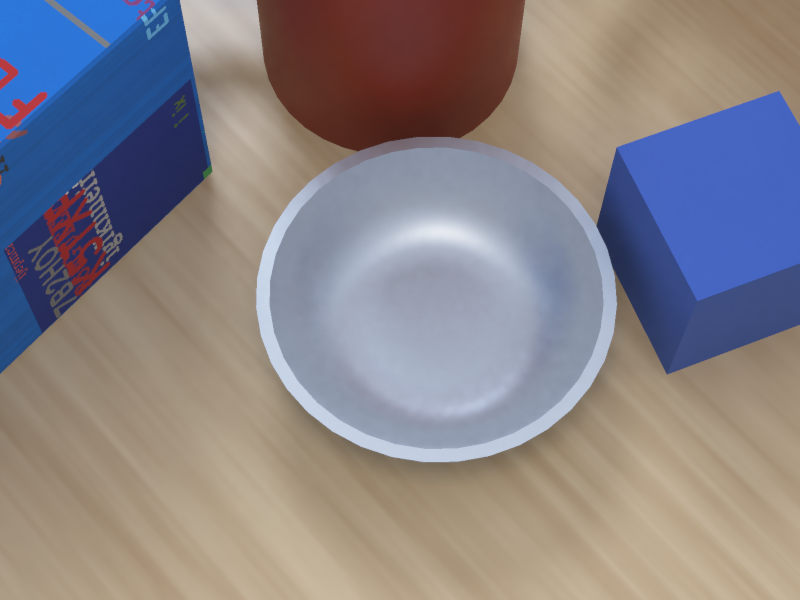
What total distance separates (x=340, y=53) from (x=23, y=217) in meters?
0.081

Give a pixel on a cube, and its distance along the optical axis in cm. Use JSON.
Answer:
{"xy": [709, 230], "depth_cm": 35.2}

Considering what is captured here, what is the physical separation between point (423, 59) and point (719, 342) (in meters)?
0.095

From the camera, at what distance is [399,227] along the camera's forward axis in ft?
1.284

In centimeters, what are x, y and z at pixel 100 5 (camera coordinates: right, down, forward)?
(-6.2, -6.1, 33.3)

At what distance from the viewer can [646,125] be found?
1.350ft

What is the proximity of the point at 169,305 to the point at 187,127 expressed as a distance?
44mm

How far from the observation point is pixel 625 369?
0.383m

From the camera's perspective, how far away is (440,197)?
0.390 metres

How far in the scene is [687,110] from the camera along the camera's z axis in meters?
0.414

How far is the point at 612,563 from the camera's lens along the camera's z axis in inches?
14.27

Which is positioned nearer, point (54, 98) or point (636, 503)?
point (54, 98)

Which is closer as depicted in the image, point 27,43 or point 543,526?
point 27,43

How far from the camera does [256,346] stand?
38.4 cm

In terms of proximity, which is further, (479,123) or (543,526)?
(479,123)

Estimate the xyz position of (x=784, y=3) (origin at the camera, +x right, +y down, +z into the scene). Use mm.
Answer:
(102, -79, 428)

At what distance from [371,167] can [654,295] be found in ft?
0.239

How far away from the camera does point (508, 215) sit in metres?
0.388
